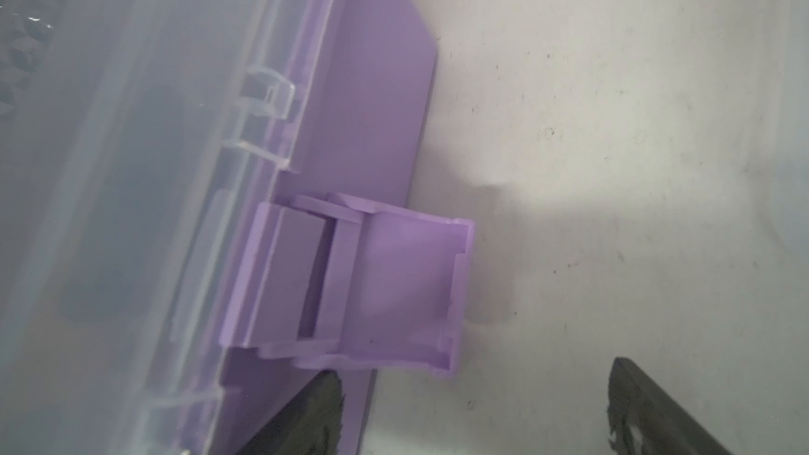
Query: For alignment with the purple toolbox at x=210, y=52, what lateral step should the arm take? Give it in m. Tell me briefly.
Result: Estimate: 0.060 m left.
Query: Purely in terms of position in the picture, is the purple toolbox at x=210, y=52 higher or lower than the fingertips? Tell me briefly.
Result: The purple toolbox at x=210, y=52 is higher in the picture.
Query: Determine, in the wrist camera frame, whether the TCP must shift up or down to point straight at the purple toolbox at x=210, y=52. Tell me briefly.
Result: Go up.
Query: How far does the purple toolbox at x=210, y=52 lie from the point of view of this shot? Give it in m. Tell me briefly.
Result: The camera is 0.075 m from the purple toolbox at x=210, y=52.
